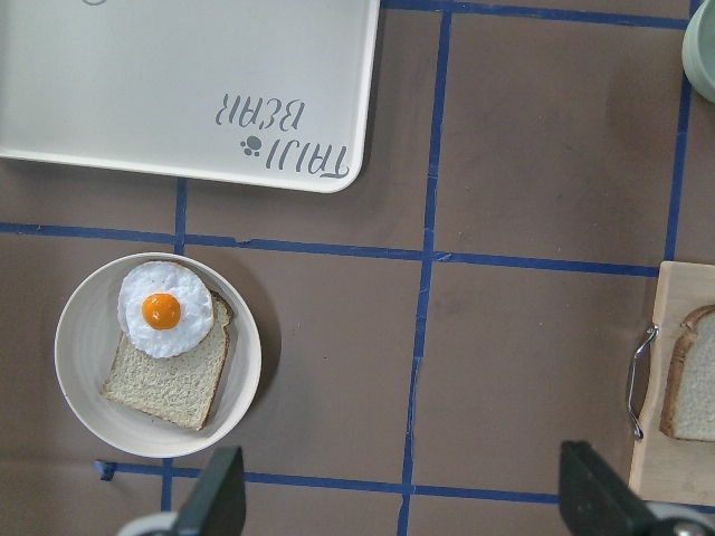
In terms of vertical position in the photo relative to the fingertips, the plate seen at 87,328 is further up.
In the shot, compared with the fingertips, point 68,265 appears higher.
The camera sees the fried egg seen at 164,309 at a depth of 48 centimeters.
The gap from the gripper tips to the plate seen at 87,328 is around 45 centimeters.
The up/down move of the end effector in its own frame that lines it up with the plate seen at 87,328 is 4 centimeters down.
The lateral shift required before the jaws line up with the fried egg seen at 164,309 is 19 centimeters left.
